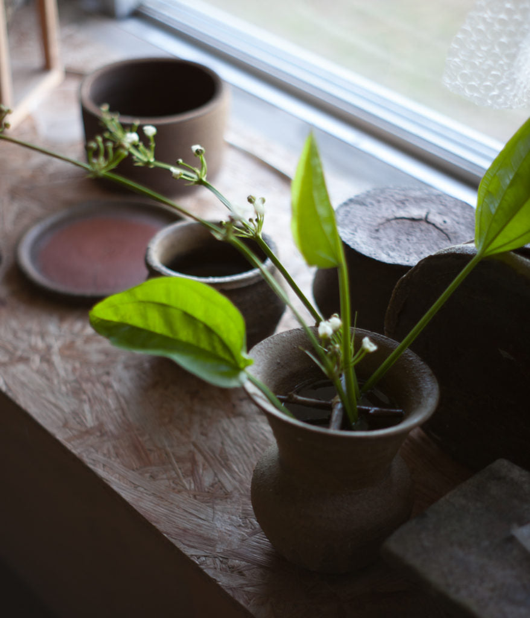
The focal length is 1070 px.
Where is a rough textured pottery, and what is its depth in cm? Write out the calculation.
Pixel: (334, 466)
Edge pixels: (323, 570), (358, 329)
Apparent size = sqrt((358 - 323)^2 + (570 - 329)^2) = 244 px
True size ≈ 14.1 cm
Distance = focal length * true size / apparent size = 1070 * 14.1 / 244 = 61.8 cm
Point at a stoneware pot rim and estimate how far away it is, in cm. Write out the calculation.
Pixel: (358, 434)
Edge pixels: (253, 401), (438, 395)
Apparent size = sqrt((438 - 253)^2 + (401 - 395)^2) = 185 px
True size ≈ 10.0 cm
Distance = focal length * true size / apparent size = 1070 * 10.0 / 185 = 57.8 cm
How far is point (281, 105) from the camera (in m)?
1.181
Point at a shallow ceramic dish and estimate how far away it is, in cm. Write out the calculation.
Pixel: (92, 247)
Edge pixels: (22, 269), (178, 217)
Apparent size = sqrt((178 - 22)^2 + (269 - 217)^2) = 164 px
True size ≈ 14.2 cm
Distance = focal length * true size / apparent size = 1070 * 14.2 / 164 = 92.6 cm
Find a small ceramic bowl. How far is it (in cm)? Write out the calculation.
Pixel: (162, 108)
Edge pixels: (87, 76), (222, 143)
Apparent size = sqrt((222 - 87)^2 + (143 - 76)^2) = 151 px
True size ≈ 14.1 cm
Distance = focal length * true size / apparent size = 1070 * 14.1 / 151 = 99.9 cm
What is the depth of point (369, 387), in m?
0.622
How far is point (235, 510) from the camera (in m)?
0.700
